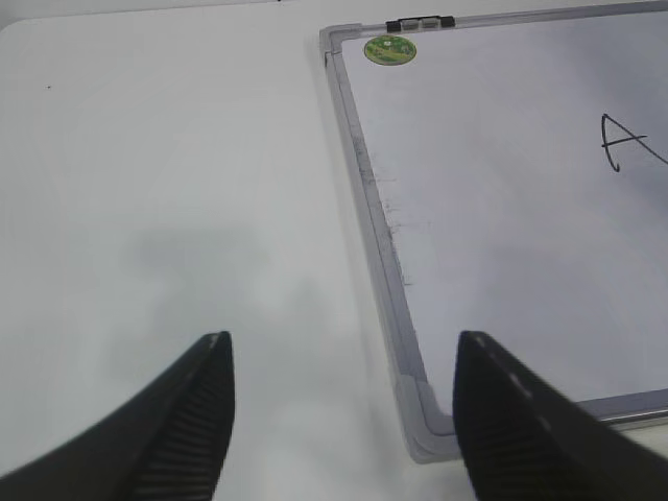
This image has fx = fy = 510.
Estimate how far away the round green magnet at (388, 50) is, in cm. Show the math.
True size: about 5.3 cm
Edges: (364, 50), (415, 50)
Size in the image = 415 - 364 = 51 px
Distance from the camera = focal length * true size / size in the image = 510 * 5.3 / 51 = 53.0 cm
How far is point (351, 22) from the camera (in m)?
0.593
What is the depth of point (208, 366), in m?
0.099
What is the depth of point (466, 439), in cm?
11.1
